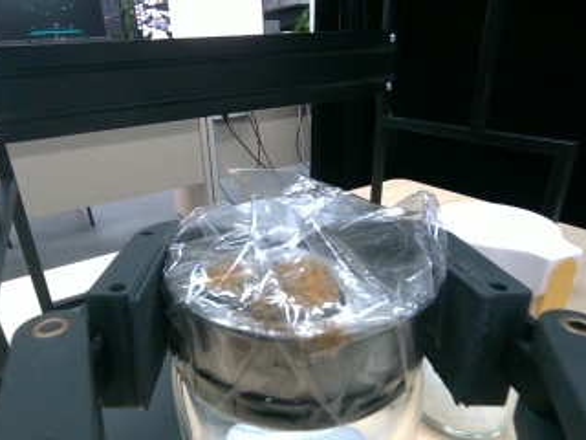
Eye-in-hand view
Does the camera see pixel 217,143 at a greater distance than the jar seen at 301,303? Format: JSON Answer: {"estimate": true}
Judging from the image, how far is pixel 376,65 from the jar seen at 301,303? (in cm) Format: JSON Answer: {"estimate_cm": 42.8}
How far is pixel 277,239 located from pixel 405,85? (in cm) Format: JSON Answer: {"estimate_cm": 151.5}
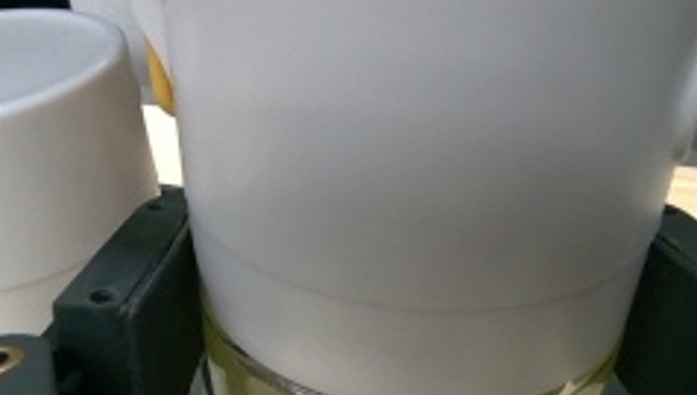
Does the camera see pixel 557,373 at a greater distance than pixel 101,203? Format: JSON Answer: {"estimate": false}
Judging from the image, how far is pixel 557,373 from pixel 130,130? (in cm) Format: JSON Answer: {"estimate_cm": 9.3}
How far is pixel 101,203 located from pixel 396,256? (in cm) Format: JSON Answer: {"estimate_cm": 8.5}
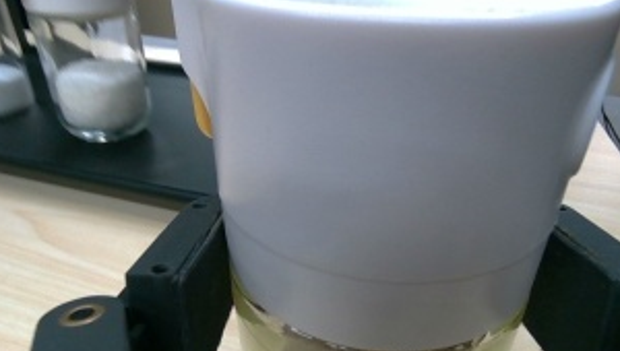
Does the camera see pixel 224,345 at a greater distance than the lid seen at 389,100? Format: JSON Answer: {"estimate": true}
Judging from the image, how far is the lid seen at 389,100 from pixel 114,162? (in cm) Format: JSON Answer: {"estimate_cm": 27.3}
How far is pixel 100,213 located from pixel 602,281? (in cm) Format: JSON Answer: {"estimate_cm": 24.6}
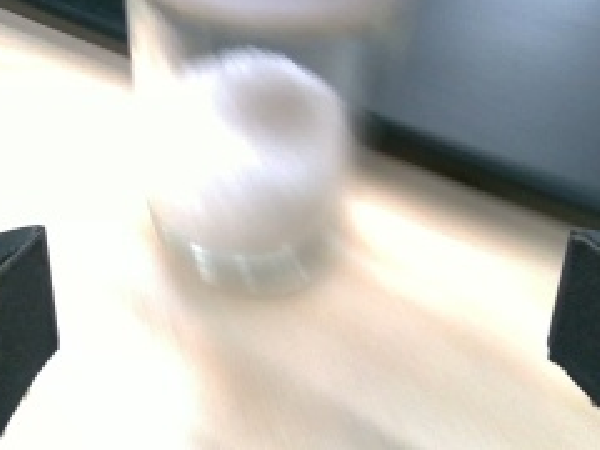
Does the camera see the two-tier black shelf seen at 533,61 at a greater distance than pixel 333,146? Format: JSON Answer: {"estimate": true}
Judging from the image, how far is the two-tier black shelf seen at 533,61 from pixel 266,31? (in cm) Format: JSON Answer: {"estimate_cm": 17.6}
How far is pixel 373,161 located from pixel 8,81? (in cm) Format: JSON Answer: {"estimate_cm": 15.4}
